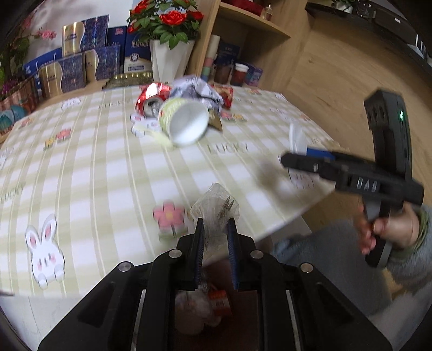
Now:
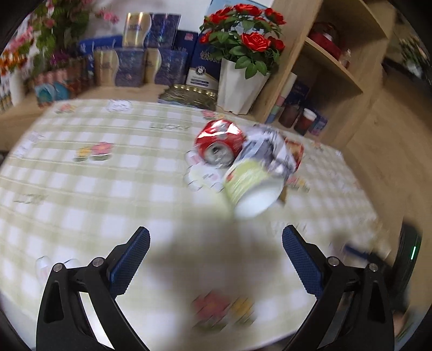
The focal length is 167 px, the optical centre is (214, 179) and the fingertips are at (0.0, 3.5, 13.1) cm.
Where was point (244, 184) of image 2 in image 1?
[170, 113]
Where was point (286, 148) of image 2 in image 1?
[209, 87]
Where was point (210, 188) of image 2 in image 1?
[154, 132]
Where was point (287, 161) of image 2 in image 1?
[212, 95]
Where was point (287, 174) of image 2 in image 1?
[217, 106]
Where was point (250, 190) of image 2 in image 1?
[177, 116]
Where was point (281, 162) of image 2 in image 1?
[207, 97]
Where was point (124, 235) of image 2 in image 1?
[89, 180]
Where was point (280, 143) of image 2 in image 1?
[202, 83]
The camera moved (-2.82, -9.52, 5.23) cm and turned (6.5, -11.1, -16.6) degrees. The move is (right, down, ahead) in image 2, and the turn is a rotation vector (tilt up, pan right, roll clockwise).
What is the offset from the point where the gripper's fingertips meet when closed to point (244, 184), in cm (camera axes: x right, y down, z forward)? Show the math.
In image 1: (170, 113)
Lens distortion: too large to triangulate
Depth ≈ 21.7 cm
Right of the camera = (x − centre x) × depth / focal length = (244 − 214) × 21.7 / 167 = 3.9 cm
Down from the camera = (y − centre y) × depth / focal length = (184 − 179) × 21.7 / 167 = 0.6 cm
Offset = (right, down, depth) − fingertips = (3.9, 0.6, 21.7) − (0.0, 3.5, 13.1) = (3.9, -2.9, 8.6) cm
Between the fingers? no
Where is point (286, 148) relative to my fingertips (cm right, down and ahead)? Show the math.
In image 1: (209, 87)
Lens distortion: too large to triangulate
Depth ≈ 28.9 cm
Right of the camera ≈ 13.4 cm
Down from the camera ≈ -5.8 cm
Offset = (right, down, depth) − fingertips = (13.4, -5.8, 28.9) − (0.0, 3.5, 13.1) = (13.4, -9.3, 15.8) cm
Between the fingers? no
